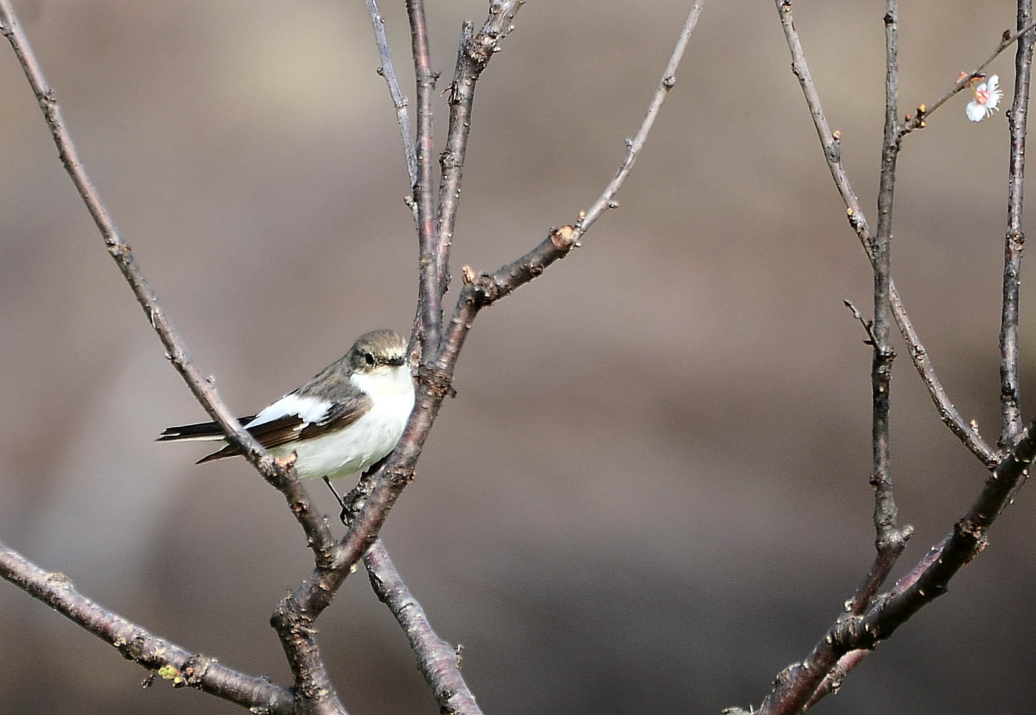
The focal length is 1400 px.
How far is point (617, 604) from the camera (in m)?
0.811
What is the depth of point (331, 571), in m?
0.411
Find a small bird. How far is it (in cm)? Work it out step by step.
Position in the image: (330, 413)
Edges: (196, 463), (412, 382)
Span in pixels = sqrt((412 - 196)**2 + (463 - 382)**2) = 231 px
Real span ~ 9.8 cm
Depth = focal length * real span / span in pixels = 1400 * 9.8 / 231 = 59.4 cm
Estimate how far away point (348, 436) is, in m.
0.585
